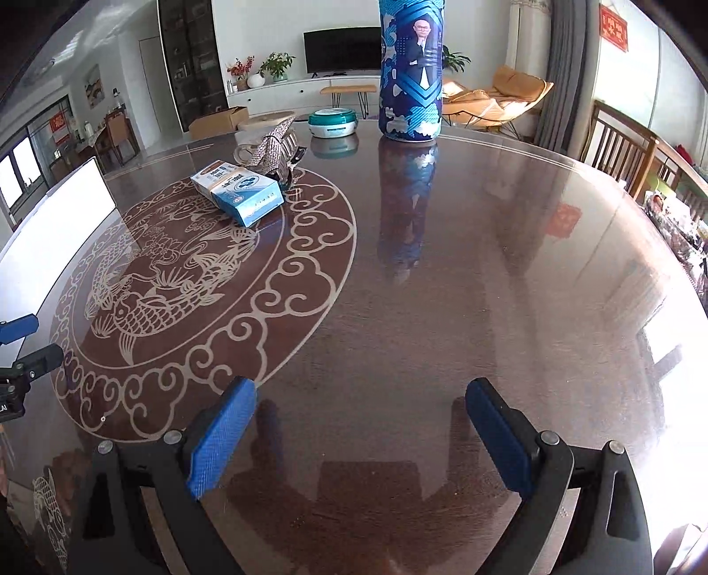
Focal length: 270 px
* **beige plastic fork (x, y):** not found
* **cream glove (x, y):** no cream glove in this image
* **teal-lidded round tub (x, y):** (333, 120)
